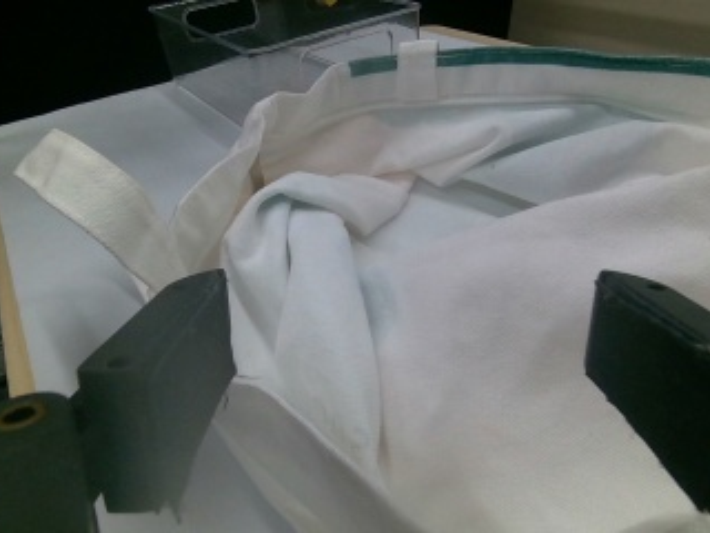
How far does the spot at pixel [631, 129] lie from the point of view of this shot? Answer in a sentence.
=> The camera is separated from the spot at pixel [631, 129] by 0.230 meters.
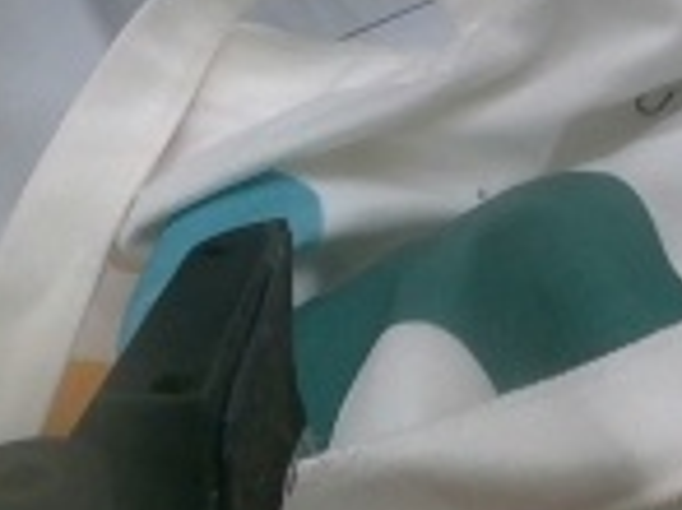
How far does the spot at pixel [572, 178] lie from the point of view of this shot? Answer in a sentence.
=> The camera is separated from the spot at pixel [572, 178] by 0.182 meters.
